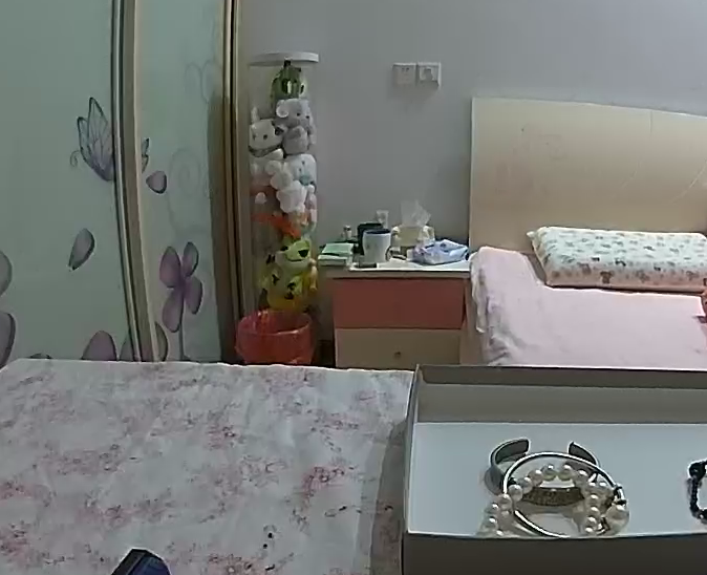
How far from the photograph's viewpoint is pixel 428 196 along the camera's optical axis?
2389 mm

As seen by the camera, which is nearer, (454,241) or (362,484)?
(362,484)

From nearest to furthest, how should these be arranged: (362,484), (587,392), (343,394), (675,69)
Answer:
(362,484)
(587,392)
(343,394)
(675,69)

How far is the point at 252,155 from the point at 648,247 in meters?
1.39

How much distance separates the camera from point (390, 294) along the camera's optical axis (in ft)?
6.99

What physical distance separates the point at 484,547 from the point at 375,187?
7.198ft

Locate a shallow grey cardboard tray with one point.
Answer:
(655, 560)

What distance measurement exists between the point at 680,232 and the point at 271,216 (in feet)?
4.96

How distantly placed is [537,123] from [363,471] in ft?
6.81

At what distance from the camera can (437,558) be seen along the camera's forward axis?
0.882 feet

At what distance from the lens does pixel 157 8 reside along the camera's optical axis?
65.72 inches

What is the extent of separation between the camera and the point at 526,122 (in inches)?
87.94

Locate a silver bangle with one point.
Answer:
(556, 496)

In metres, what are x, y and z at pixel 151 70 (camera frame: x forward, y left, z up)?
(1.674, 0.569, 0.606)

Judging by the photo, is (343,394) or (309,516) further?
(343,394)

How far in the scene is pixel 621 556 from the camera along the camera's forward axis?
0.844 feet

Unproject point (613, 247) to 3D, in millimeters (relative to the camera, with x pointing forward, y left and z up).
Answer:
(1998, -841, 146)

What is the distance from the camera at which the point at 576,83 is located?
2.23 meters

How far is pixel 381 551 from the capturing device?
1.016 feet
